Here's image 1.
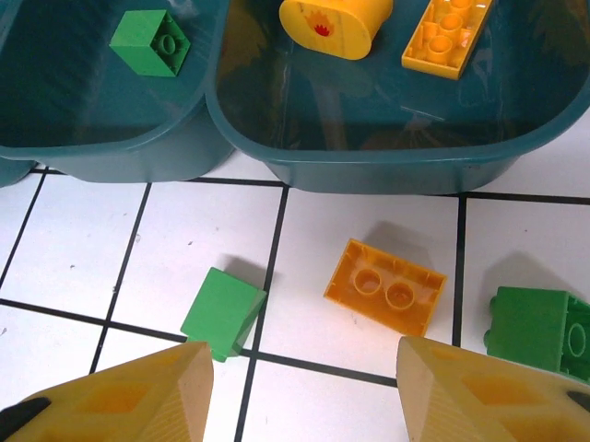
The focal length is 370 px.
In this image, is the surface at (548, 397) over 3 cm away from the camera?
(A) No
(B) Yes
(B) Yes
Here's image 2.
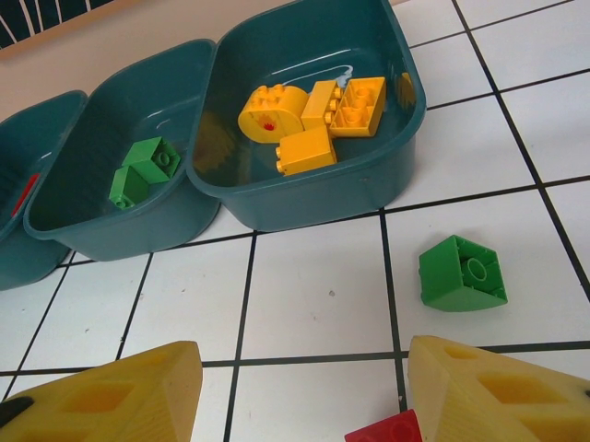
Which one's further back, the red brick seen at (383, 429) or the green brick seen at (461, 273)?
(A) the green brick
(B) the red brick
(A) the green brick
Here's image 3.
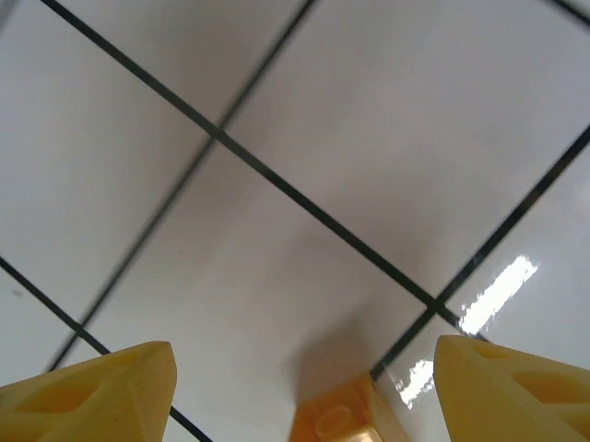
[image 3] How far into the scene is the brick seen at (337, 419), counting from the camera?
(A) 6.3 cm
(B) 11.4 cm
(B) 11.4 cm
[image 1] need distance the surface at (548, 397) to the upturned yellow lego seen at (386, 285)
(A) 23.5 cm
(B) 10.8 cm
(B) 10.8 cm
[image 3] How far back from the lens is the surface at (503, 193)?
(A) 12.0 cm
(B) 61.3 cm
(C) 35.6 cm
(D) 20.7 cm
(A) 12.0 cm
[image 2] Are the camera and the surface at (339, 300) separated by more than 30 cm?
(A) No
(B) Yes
(A) No
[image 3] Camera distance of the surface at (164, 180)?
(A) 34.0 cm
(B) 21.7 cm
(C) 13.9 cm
(C) 13.9 cm
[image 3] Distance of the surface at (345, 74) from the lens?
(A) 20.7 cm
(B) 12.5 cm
(B) 12.5 cm
